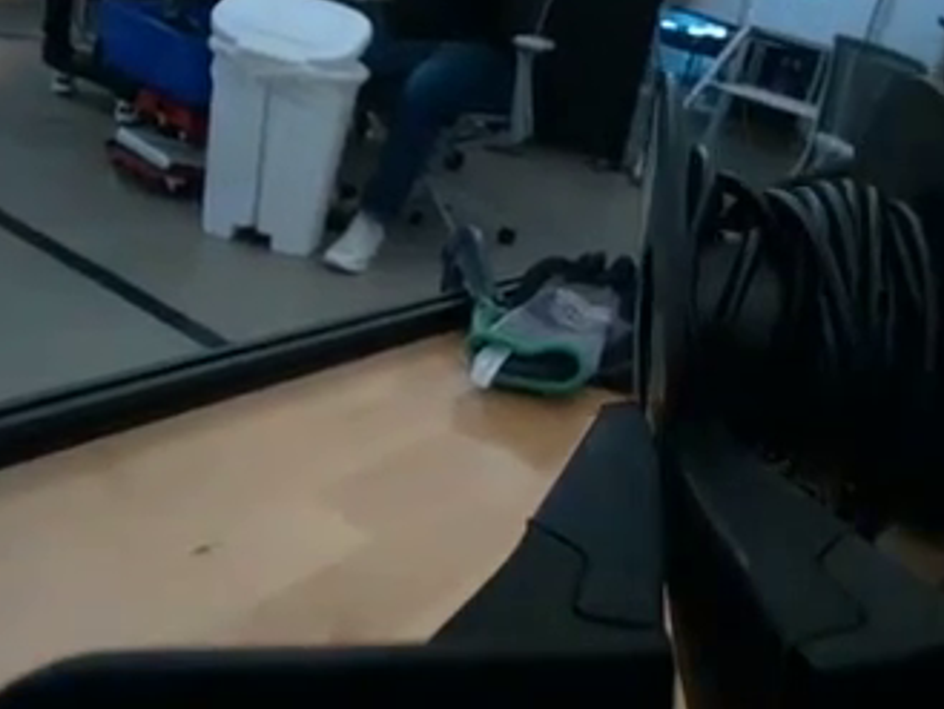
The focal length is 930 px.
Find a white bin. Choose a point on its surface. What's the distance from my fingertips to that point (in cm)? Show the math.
Where the fingertips would meet: at (671, 459), depth ≈ 11.0 cm
White bin: at (288, 35), depth ≈ 260.4 cm
Forward = object depth − fingertip depth = 260.4 − 11.0 = 249.4 cm
Right of the fingertips ≈ -84.5 cm
Down from the fingertips ≈ -75.3 cm
Straight-line distance = √(forward² + right² + down²) = √(249.4² + (-84.5)² + (-75.3)²) = 273.9 cm
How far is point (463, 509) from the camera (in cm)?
42.7
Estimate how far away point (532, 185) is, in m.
4.08
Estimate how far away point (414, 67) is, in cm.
294.7
